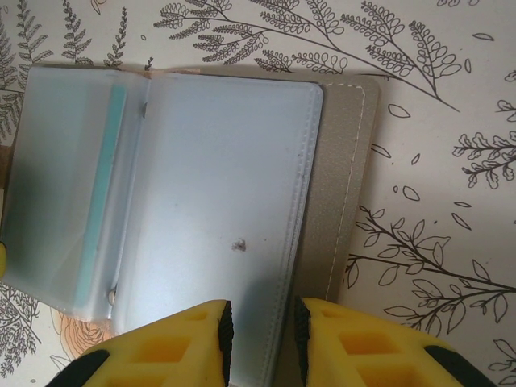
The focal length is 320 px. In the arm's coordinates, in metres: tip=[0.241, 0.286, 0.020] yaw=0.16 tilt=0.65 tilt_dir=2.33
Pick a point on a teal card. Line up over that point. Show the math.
Teal card: pixel (105, 186)
Spot straight below the gripper: (266, 311)
Error right in the image ≈ -0.062 m
Error up in the image ≈ 0.041 m
Image right, in the arm's axes = (cos(yaw), sin(yaw)) = (cos(0.16), sin(0.16)) = (0.987, 0.159)
Image up, in the arm's axes = (-sin(yaw), cos(yaw)) = (-0.159, 0.987)
Move = error right · image right + error up · image up = -0.062 · (0.987, 0.159) + 0.041 · (-0.159, 0.987) = (-0.068, 0.031) m
New position = tip + move = (0.241, 0.286) + (-0.068, 0.031) = (0.173, 0.317) m
Length of the move = √((-0.068)² + 0.031²) = 0.075 m
Already lined up (within 0.02 m)? 0.075 ≥ 0.02, so no
